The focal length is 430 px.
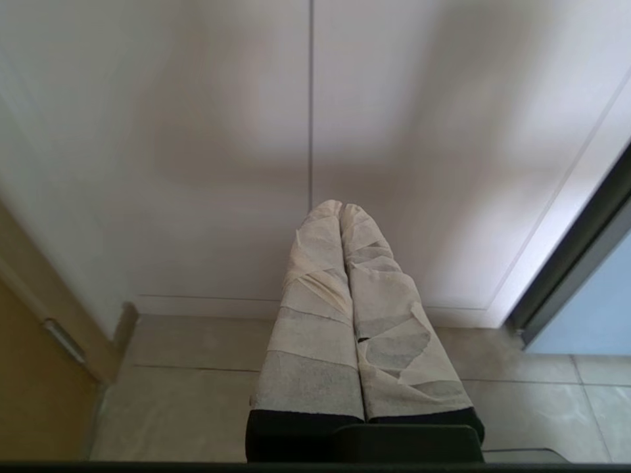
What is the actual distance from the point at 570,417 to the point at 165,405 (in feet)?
3.272

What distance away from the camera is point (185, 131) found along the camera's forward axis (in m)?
0.718

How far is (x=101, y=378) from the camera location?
1.015m

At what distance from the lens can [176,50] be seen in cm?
61.1

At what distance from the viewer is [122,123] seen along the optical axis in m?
0.704

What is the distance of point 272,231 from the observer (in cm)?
91.9

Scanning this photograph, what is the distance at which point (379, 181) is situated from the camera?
0.807 m

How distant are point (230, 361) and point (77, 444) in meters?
0.384

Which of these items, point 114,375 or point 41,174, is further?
point 114,375

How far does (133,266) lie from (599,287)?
1026 millimetres

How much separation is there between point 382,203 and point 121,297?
72.7 cm

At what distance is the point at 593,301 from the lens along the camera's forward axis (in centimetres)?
95.8

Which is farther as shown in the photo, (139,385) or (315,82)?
(139,385)

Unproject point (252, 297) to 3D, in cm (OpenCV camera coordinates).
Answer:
(-16.6, 15.7, 112.7)

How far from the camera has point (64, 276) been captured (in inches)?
32.97

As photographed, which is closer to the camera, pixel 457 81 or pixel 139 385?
pixel 457 81

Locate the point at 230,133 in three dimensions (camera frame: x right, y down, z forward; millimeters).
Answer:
(-143, -174, 722)

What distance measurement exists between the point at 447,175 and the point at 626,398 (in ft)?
2.671

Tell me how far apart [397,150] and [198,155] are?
0.347 metres

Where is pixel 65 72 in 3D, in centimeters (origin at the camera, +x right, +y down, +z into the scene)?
(-37.2, -24.4, 63.1)

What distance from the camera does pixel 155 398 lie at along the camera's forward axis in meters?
1.063
